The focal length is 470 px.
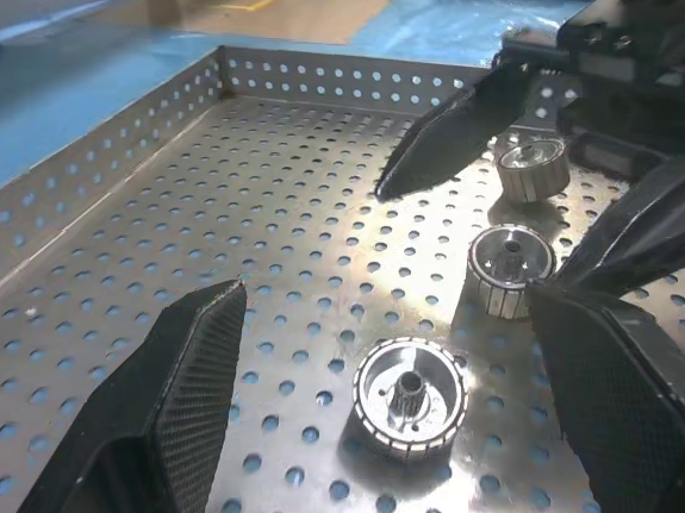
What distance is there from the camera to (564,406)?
8.8 centimetres

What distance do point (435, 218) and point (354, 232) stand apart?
4.5 cm

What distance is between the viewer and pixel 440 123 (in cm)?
17.1

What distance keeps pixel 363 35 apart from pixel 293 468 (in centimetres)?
46.6

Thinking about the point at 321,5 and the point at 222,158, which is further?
the point at 321,5

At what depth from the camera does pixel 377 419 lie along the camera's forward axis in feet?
0.503

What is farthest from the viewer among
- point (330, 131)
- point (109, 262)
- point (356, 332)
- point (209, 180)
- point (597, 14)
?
point (330, 131)

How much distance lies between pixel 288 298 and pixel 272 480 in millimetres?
81

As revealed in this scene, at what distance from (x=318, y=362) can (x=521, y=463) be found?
7.8cm

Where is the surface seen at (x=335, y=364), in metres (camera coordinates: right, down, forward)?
(-0.003, 0.042, 0.181)

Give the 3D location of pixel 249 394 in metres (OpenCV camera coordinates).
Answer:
(-0.034, 0.051, 0.171)

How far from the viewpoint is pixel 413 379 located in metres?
0.157

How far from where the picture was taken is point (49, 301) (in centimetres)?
20.7

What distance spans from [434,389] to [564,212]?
142mm

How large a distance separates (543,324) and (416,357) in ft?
0.251

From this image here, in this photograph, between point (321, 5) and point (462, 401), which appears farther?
point (321, 5)

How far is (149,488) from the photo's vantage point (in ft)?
0.198

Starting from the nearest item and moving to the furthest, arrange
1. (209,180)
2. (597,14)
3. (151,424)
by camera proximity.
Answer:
(151,424) → (597,14) → (209,180)

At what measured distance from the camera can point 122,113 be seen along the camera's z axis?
27.8 centimetres

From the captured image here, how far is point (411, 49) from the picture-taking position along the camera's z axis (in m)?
0.455

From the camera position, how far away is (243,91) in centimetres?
37.8

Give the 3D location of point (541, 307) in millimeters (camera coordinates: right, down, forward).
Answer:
(42, 11, 99)
